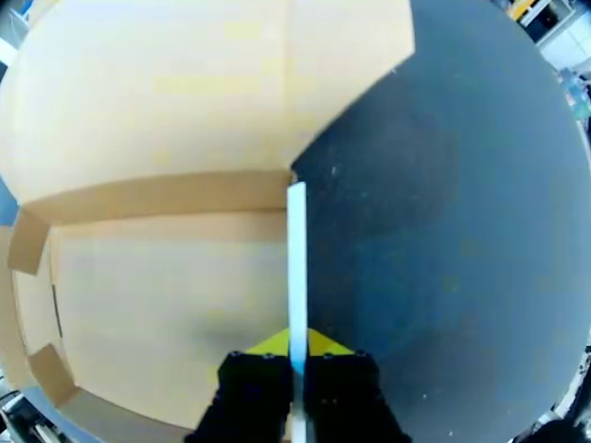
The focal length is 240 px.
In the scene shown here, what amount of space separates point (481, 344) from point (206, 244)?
0.18 metres

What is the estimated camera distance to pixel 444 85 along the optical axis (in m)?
0.13

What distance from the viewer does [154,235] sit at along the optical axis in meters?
0.12

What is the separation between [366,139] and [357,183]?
1.06 inches

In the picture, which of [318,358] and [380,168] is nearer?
[318,358]

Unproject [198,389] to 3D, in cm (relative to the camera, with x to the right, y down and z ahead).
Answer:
(-5.7, 9.6, 10.3)

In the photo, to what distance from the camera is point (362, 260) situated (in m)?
0.11

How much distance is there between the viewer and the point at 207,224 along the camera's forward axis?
0.12m

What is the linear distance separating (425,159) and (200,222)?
13.0cm

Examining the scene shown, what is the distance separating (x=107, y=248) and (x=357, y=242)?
0.15 meters

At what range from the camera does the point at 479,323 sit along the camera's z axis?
10.6 cm

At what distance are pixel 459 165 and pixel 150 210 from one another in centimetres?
18.6

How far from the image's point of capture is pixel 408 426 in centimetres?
9.8

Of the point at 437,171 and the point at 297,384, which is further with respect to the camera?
the point at 437,171

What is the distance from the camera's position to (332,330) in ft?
0.35

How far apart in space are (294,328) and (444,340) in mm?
101

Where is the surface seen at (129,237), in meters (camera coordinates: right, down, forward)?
(-0.098, 0.008, 0.115)

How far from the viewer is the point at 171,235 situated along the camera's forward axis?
0.12 m

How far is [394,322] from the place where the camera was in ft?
0.35

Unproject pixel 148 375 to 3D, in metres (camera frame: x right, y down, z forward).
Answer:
(-0.092, 0.094, 0.103)
